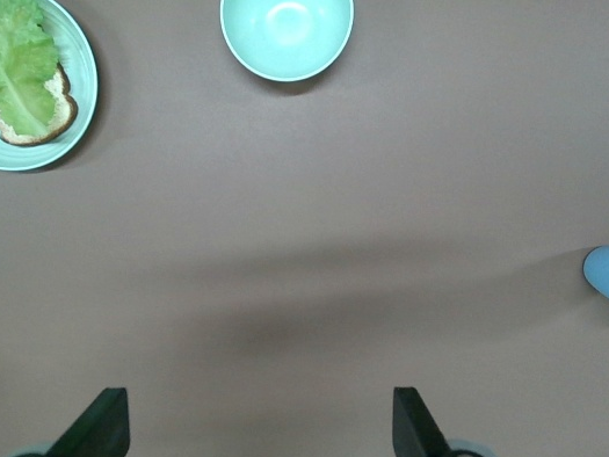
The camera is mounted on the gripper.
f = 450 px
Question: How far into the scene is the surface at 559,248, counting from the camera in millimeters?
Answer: 557

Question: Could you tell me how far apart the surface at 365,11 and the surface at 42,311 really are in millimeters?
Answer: 526

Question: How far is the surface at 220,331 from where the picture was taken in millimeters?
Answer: 556

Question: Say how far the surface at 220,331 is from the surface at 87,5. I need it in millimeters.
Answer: 408

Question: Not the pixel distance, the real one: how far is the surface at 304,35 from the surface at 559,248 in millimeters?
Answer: 398

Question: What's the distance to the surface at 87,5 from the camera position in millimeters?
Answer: 492

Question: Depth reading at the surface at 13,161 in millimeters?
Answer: 499

